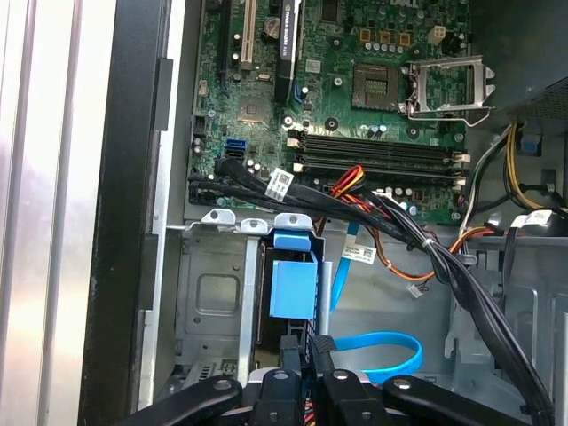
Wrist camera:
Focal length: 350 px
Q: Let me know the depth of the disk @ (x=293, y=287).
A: 6.4 in
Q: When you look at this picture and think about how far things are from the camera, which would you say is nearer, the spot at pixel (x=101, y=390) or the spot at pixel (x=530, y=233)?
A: The spot at pixel (x=101, y=390)
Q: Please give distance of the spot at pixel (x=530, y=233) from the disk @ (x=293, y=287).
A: 7.1 in
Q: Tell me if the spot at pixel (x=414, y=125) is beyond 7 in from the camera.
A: Yes
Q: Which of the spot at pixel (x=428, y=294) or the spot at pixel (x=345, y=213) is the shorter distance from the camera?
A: The spot at pixel (x=345, y=213)
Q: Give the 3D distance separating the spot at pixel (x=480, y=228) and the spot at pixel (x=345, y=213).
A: 5.3 in
